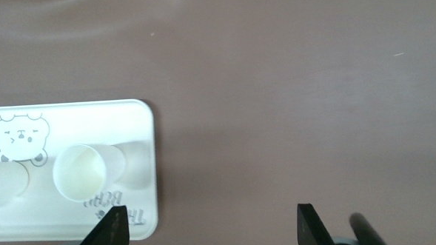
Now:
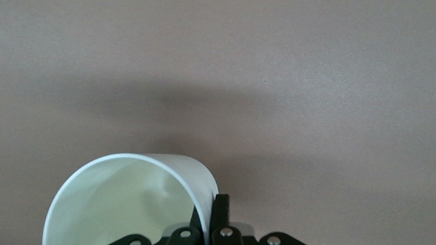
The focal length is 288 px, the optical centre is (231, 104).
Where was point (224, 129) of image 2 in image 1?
[399, 140]
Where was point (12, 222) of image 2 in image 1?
[281, 228]
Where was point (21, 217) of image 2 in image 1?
[286, 224]
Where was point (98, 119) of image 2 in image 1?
[321, 153]
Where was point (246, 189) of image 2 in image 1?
[422, 172]
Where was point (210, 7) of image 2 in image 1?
[372, 74]
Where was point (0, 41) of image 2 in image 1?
[250, 122]
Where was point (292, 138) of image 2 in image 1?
out of view
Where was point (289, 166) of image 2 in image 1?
out of view
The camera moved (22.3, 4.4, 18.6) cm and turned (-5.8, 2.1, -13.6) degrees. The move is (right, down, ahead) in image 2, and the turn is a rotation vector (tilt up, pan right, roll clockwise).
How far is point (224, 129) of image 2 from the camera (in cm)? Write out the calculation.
Match in image 1: (399, 140)
Lens distortion: small
Corrected for the turn = (399, 140) rotated by (5.8, -2.1, 13.6) degrees = (374, 146)
Shift in x = 374 − 224 = 150 px
Pixels from centre = 374 − 231 = 143 px
Depth = (focal length × move right − pixels from centre × move ahead) / shift = (288 × 22.3 − 143 × 18.6) / 150 = (6422.4 − 2659.8) / 150 = 3762.6 / 150 = 25.1 cm
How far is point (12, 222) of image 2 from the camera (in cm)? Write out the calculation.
Match in image 1: (281, 228)
Lens distortion: small
Corrected for the turn = (281, 228) rotated by (5.8, -2.1, 13.6) degrees = (243, 201)
Shift in x = 243 − 12 = 231 px
Pixels from centre = 243 − 231 = 12 px
Depth = (focal length × move right − pixels from centre × move ahead) / shift = (288 × 22.3 − 12 × 18.6) / 231 = (6422.4 − 223.2) / 231 = 6199.2 / 231 = 26.8 cm
